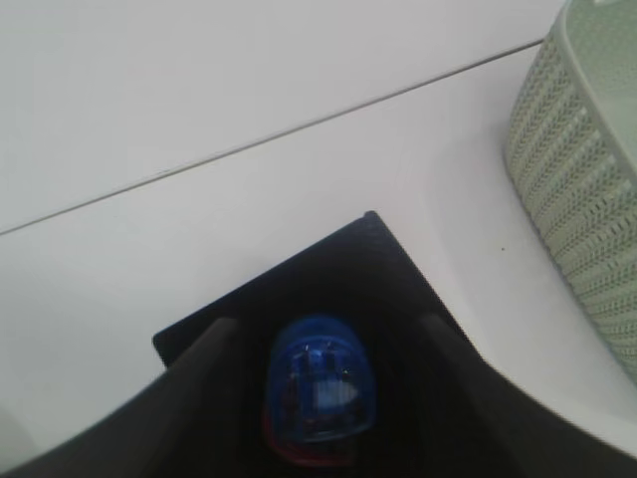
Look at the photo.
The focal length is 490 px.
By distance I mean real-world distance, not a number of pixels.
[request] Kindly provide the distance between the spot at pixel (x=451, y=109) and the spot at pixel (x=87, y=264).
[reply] 208 millimetres
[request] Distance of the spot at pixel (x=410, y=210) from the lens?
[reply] 254 millimetres
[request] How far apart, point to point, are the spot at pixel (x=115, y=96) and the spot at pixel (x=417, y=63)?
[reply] 171 millimetres
